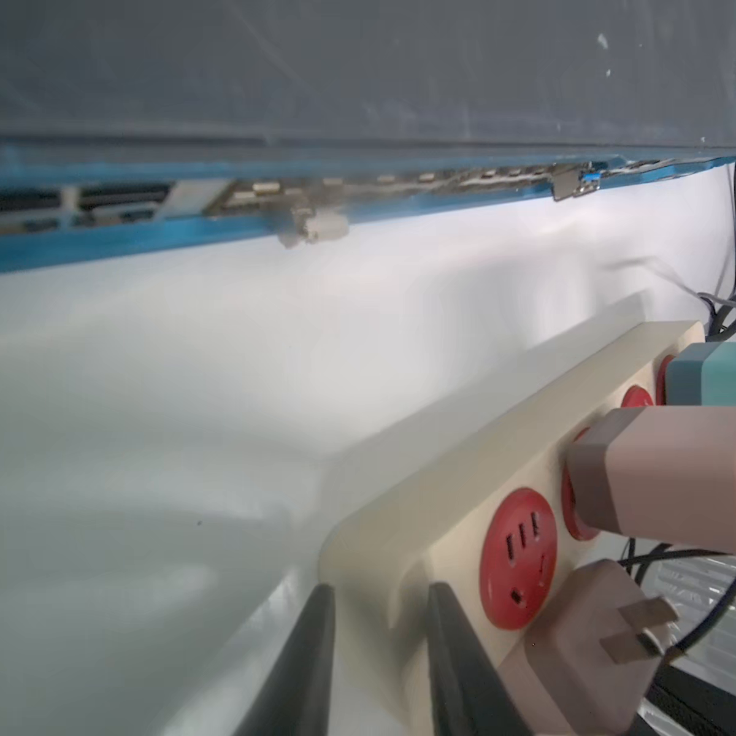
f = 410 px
For the tool tip to get to the power strip, move it 8 millimeters right, 7 millimeters up and 9 millimeters forward.
